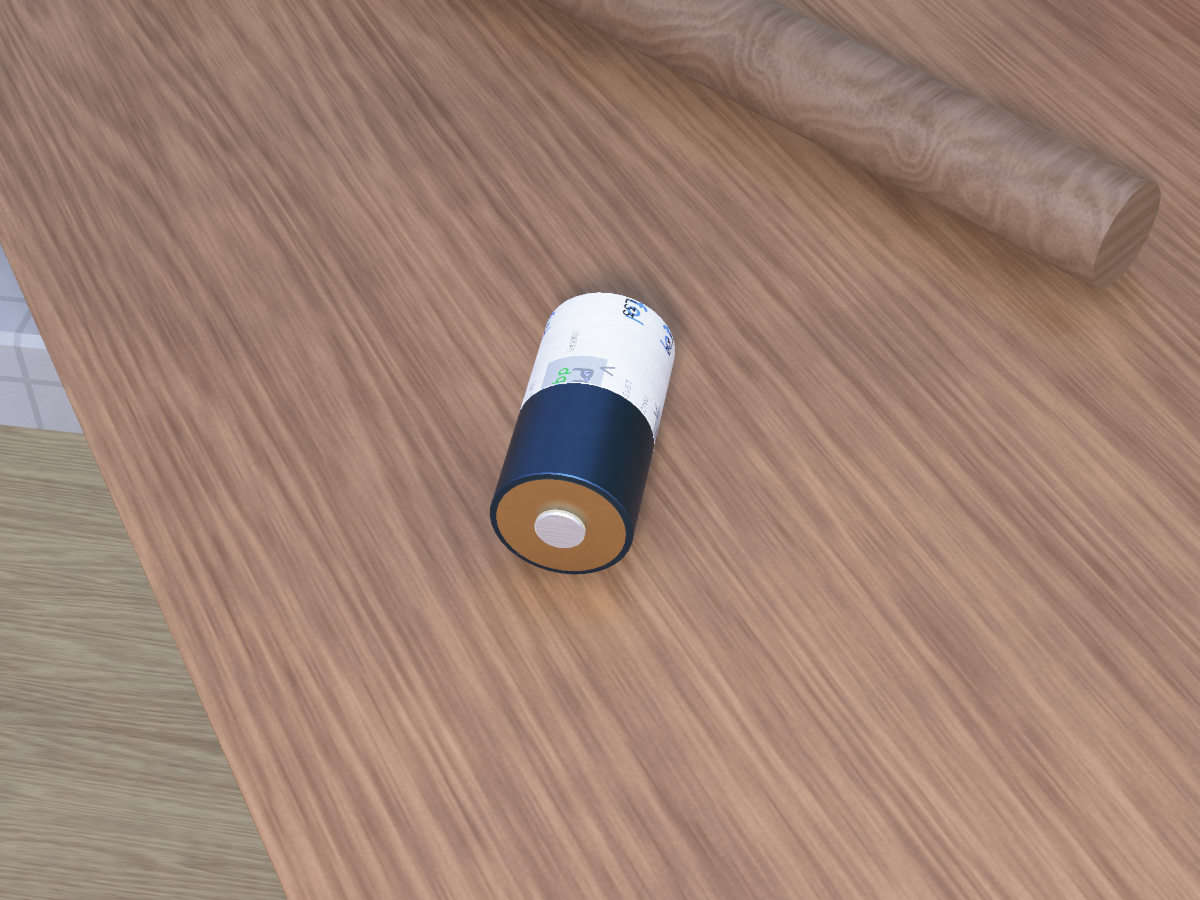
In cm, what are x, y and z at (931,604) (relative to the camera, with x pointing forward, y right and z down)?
(33.0, 6.0, 2.8)

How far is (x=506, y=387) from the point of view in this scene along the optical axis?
370mm

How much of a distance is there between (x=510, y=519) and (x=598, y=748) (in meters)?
0.045

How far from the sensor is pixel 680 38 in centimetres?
43.2

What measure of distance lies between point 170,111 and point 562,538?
17.8 centimetres

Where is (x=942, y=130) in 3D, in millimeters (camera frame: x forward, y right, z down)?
(395, 74, -69)

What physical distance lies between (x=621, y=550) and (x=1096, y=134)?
0.594ft

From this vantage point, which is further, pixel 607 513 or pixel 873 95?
pixel 873 95

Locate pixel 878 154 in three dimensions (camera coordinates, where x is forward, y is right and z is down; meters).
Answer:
(0.406, 0.062, -0.065)

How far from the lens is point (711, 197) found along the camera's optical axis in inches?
16.36

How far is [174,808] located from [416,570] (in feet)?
2.915

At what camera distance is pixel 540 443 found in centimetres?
32.3

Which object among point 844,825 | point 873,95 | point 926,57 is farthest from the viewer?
point 926,57

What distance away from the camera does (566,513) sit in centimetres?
32.1

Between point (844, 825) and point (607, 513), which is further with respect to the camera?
point (607, 513)

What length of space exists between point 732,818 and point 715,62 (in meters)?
0.199

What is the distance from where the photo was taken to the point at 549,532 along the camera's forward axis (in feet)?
1.066

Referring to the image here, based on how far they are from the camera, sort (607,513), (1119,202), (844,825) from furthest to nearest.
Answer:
(1119,202)
(607,513)
(844,825)

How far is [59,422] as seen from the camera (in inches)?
15.71

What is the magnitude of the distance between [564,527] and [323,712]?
5.2 cm

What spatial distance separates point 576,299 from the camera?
352 millimetres

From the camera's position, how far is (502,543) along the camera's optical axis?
13.38 inches

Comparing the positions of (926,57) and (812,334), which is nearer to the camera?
(812,334)
